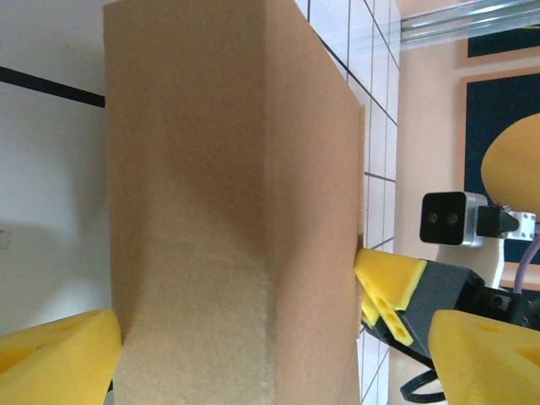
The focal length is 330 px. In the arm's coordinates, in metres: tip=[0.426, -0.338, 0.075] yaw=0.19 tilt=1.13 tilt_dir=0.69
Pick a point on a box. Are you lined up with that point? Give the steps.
Box: pixel (228, 211)
Where the gripper would land if it went straight down: (273, 325)
Gap right in the picture ≈ -0.016 m
Gap up in the picture ≈ 0.033 m
Picture right, in the arm's axes = (cos(yaw), sin(yaw)) = (cos(0.19), sin(0.19)) = (0.982, 0.189)
Picture up, in the arm's axes = (-sin(yaw), cos(yaw)) = (-0.189, 0.982)
Move = gap right × picture right + gap up × picture up = -0.016 × (0.982, 0.189) + 0.033 × (-0.189, 0.982) = (-0.022, 0.029) m
Target = tip + move = (0.426, -0.338) + (-0.022, 0.029) = (0.404, -0.309) m
Length of the move = √((-0.022)² + 0.029²) = 0.036 m
Lined up (within 0.02 m)? 0.036 ≥ 0.02, so no
